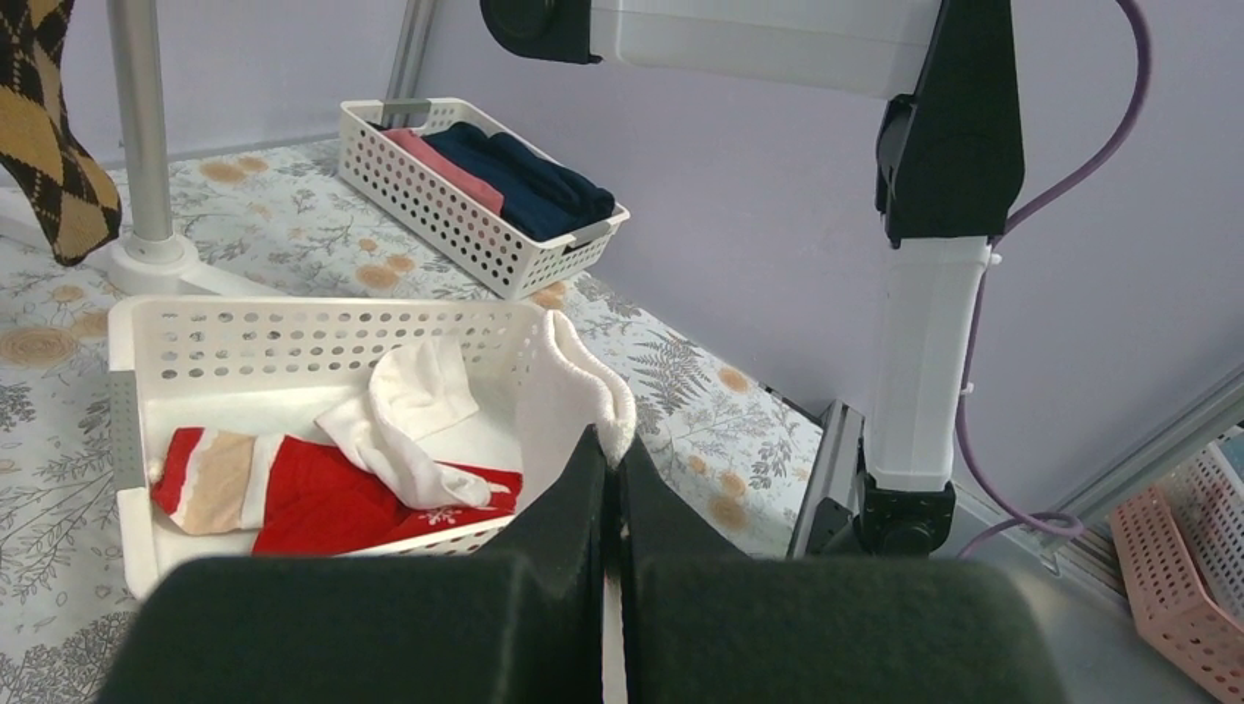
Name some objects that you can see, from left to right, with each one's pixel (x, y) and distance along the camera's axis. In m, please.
white metal stand: [151, 258], 0.473 m
white plastic basket: [270, 364], 0.447 m
red sock: [301, 497], 0.395 m
pink folded cloth: [484, 194], 0.663 m
white plastic basket: [514, 266], 0.653 m
navy blue folded cloth: [544, 200], 0.777 m
pink plastic basket: [1172, 609], 0.674 m

